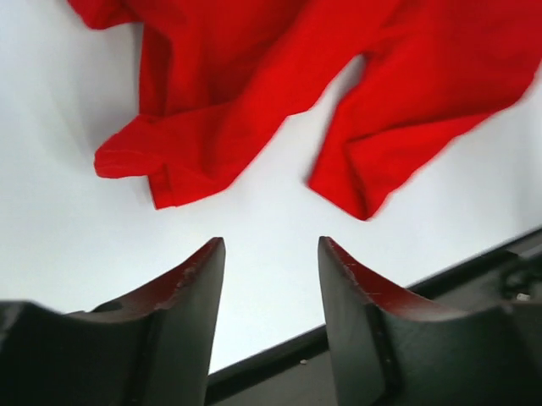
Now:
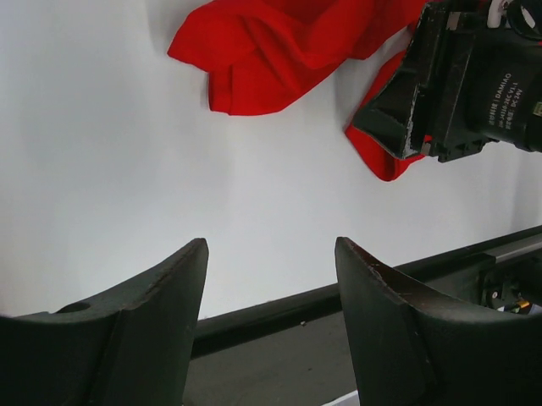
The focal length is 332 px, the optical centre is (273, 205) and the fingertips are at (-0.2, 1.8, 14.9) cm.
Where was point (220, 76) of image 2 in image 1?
[156, 176]
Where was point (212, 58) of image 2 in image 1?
[144, 164]
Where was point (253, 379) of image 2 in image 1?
out of view
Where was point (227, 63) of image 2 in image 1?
[160, 163]
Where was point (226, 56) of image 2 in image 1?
[157, 158]
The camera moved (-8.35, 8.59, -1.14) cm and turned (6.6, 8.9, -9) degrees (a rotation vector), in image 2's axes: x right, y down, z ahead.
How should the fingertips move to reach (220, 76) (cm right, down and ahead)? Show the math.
Match in image 1: (156, 176)
Lens distortion: small
Corrected for the turn = (156, 176) rotated by (-6.6, -8.9, 9) degrees = (99, 190)
Disparity in x = 99 - 220 = -121 px
Pixels from centre = 99 - 273 = -174 px
Depth = (focal length * move right - pixels from centre * move ahead) / disparity = (332 * (-8.35) - (-174) * (-1.14)) / (-121) = (-2772.2 - 198.36) / (-121) = -2970.56 / (-121) = 24.6 cm
Right of the camera = (x - centre x) * depth / focal length = (220 - 273) * 24.6 / 332 = -3.9 cm
Down from the camera = (y - centre y) * depth / focal length = (76 - 205) * 24.6 / 332 = -9.6 cm
From the fingertips = (right, down, depth) - fingertips = (-3.9, -9.6, 24.6) - (-0.2, 1.8, 14.9) = (-3.7, -11.4, 9.7) cm
Would the fingertips close on that exact spot? no
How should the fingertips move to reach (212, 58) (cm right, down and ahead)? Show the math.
Match in image 1: (144, 164)
Lens distortion: small
Corrected for the turn = (144, 164) rotated by (-6.6, -8.9, 9) degrees = (88, 176)
Disparity in x = 88 - 212 = -124 px
Pixels from centre = 88 - 273 = -185 px
Depth = (focal length * move right - pixels from centre * move ahead) / disparity = (332 * (-8.35) - (-185) * (-1.14)) / (-124) = (-2772.2 - 210.9) / (-124) = -2983.1 / (-124) = 24.1 cm
Right of the camera = (x - centre x) * depth / focal length = (212 - 273) * 24.1 / 332 = -4.4 cm
Down from the camera = (y - centre y) * depth / focal length = (58 - 205) * 24.1 / 332 = -10.7 cm
From the fingertips = (right, down, depth) - fingertips = (-4.4, -10.7, 24.1) - (-0.2, 1.8, 14.9) = (-4.2, -12.5, 9.2) cm
Would the fingertips close on that exact spot? no
